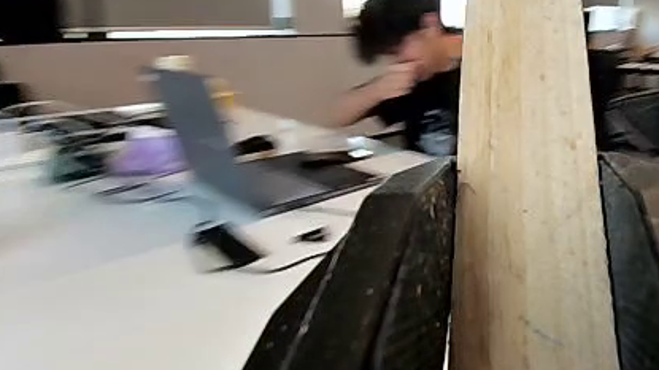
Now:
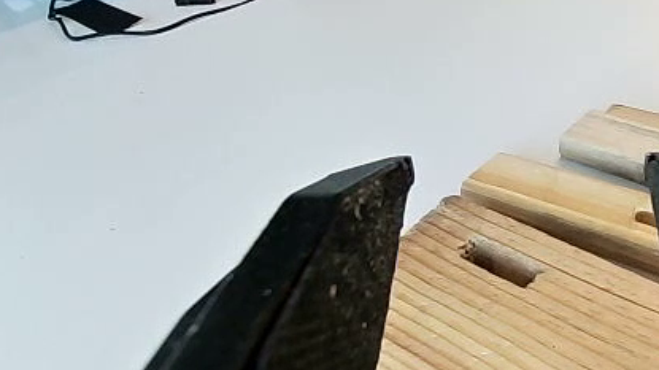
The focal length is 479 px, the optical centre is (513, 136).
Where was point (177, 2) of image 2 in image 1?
[294, 240]
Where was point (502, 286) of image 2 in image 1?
out of view
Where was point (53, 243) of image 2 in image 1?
out of view
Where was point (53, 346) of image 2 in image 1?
out of view
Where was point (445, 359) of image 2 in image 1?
out of view
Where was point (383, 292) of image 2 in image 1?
on the gripper
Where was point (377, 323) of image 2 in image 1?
on the gripper
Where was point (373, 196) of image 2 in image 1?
on the gripper
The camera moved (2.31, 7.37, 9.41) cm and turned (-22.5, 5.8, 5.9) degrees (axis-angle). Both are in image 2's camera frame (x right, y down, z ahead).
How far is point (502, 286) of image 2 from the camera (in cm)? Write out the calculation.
Same point in image 1: out of view, so can't triangulate
Estimated depth ≈ 21.1 cm
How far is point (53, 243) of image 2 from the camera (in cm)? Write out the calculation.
Same point in image 1: out of view, so can't triangulate
Estimated depth ≈ 28.0 cm
